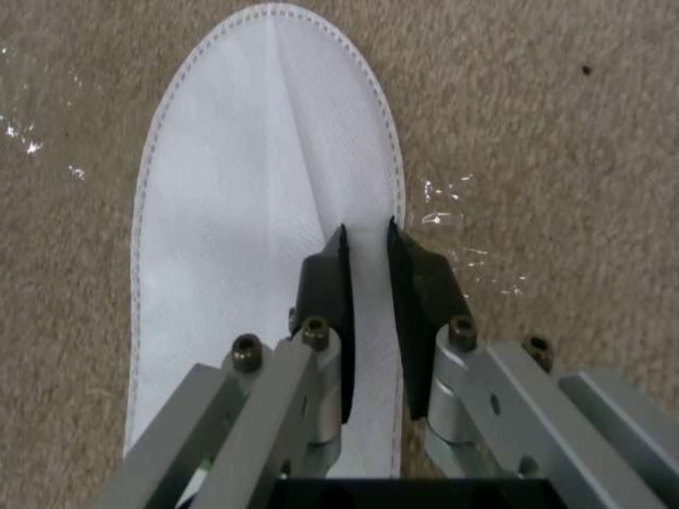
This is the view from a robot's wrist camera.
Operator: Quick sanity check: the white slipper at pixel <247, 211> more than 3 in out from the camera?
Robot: Yes.
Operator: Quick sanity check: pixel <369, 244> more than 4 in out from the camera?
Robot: Yes.
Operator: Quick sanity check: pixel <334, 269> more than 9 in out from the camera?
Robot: No.
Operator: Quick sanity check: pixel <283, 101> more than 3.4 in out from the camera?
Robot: Yes.
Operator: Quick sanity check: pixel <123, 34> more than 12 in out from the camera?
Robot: No.
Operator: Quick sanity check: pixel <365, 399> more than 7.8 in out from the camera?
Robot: No.
